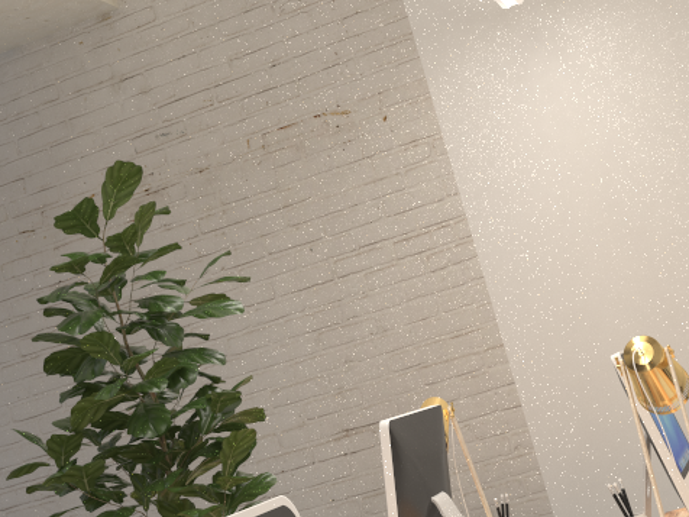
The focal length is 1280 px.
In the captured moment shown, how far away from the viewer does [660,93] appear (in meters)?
4.28

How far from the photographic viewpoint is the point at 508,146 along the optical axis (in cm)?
445

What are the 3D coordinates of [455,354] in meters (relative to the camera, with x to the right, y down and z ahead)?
(0.39, 0.33, 4.49)

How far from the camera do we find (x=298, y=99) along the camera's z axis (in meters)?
4.71

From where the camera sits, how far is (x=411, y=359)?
179 inches

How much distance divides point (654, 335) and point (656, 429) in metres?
1.35

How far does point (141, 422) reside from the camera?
87.7 inches

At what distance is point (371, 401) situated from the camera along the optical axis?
4580 millimetres

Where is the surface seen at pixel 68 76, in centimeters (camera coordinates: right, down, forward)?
(-106, -71, 502)

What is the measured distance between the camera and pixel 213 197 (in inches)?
189

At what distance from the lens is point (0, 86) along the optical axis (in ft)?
16.8

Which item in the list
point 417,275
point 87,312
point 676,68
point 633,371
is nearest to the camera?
point 87,312

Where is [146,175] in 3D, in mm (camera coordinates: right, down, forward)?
(-742, -313, 4895)

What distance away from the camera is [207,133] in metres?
4.82

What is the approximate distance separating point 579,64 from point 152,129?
163 centimetres

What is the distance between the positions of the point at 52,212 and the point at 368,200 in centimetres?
127

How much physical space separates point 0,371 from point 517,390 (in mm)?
2023

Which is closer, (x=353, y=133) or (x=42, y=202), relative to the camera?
(x=353, y=133)

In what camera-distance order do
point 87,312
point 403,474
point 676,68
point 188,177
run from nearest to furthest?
point 87,312 → point 403,474 → point 676,68 → point 188,177

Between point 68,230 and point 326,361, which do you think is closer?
point 68,230

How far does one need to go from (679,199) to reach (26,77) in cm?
255

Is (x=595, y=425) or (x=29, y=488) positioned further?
(x=595, y=425)

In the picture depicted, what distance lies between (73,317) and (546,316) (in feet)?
7.96
